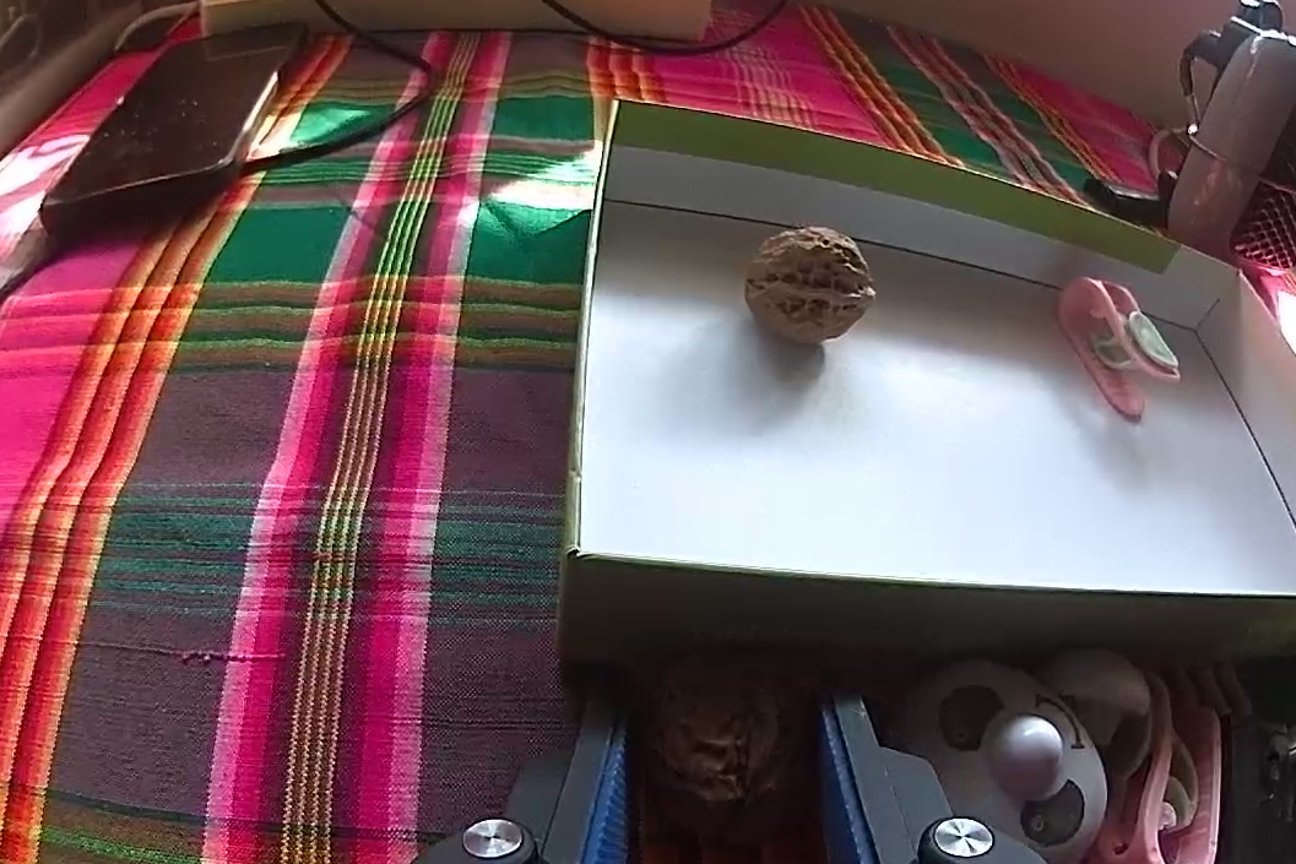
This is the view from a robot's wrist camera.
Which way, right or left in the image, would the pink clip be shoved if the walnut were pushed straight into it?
Right.

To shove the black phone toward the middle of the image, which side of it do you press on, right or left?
Left.

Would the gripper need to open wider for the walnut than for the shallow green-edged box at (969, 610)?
No.

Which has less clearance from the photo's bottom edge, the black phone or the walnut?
The walnut.

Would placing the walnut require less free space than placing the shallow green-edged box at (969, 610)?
Yes.

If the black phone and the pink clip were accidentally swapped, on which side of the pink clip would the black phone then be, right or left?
Right.

